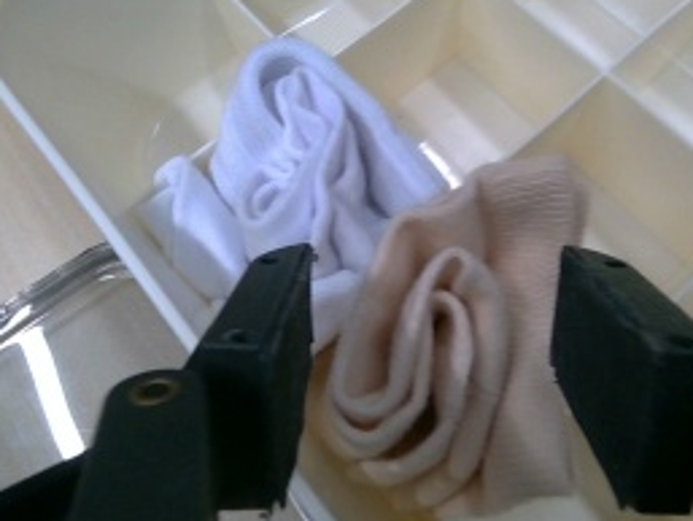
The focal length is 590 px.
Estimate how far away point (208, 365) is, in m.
0.070
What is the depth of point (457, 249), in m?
0.133
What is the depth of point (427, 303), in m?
0.128
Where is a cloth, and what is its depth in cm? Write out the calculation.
Location: (443, 422)
Opposite edges: (440, 514), (456, 190)
Span in the image = √((456 - 440)² + (514 - 190)²) = 324 px
Physical span ≈ 7.4 cm
Depth = focal length × physical span / span in the image = 590 × 7.4 / 324 = 13.5 cm
